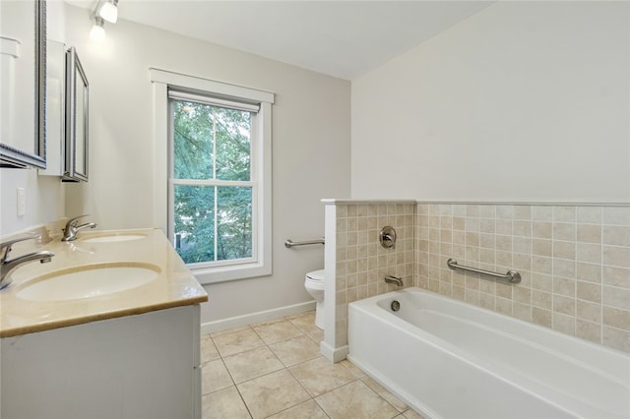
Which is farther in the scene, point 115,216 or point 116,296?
point 115,216

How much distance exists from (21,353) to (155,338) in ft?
0.78

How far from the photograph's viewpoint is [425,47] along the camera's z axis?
238 centimetres

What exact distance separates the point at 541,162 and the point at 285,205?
6.41 feet

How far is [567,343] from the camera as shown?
1.48 meters

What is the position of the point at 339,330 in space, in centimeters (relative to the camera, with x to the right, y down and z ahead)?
(17, 84, 195)

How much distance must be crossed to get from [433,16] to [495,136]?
3.28 ft

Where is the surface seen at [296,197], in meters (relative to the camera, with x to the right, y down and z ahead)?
(-0.18, -0.12, 2.79)

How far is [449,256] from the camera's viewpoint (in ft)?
7.01

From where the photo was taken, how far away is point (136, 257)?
114 cm

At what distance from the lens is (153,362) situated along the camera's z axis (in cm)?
70

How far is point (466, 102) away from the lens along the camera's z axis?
6.86 ft

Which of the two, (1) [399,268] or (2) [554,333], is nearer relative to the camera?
(2) [554,333]

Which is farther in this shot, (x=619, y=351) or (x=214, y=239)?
(x=214, y=239)

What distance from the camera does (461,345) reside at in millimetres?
1894

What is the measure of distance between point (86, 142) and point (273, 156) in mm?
1367

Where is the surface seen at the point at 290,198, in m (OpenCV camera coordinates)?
(-0.23, -0.11, 2.76)

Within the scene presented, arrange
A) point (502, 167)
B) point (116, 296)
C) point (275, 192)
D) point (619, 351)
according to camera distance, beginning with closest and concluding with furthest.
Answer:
point (116, 296)
point (619, 351)
point (502, 167)
point (275, 192)

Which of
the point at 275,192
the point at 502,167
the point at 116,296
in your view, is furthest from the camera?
the point at 275,192

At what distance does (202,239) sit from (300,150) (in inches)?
48.9

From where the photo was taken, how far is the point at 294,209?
2.78 m

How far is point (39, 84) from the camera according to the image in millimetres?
1031

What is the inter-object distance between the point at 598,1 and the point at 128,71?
2931 mm
